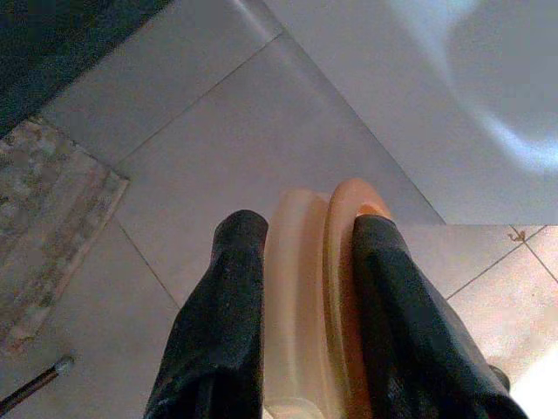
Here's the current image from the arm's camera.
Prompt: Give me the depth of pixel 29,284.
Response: Roughly 72.3cm.

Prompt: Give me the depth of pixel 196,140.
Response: Roughly 70.5cm.

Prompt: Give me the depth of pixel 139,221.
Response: Roughly 71.4cm.

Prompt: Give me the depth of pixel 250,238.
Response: Roughly 8.4cm.

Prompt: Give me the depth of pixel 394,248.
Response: Roughly 7.9cm.

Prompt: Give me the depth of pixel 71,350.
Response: Roughly 71.8cm.

